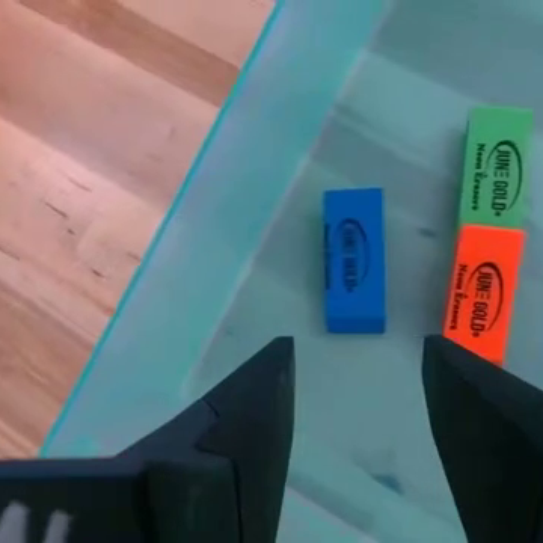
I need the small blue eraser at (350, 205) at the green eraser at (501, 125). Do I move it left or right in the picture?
Right.

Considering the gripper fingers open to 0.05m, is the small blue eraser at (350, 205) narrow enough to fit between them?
Yes.

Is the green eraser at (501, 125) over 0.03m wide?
No.

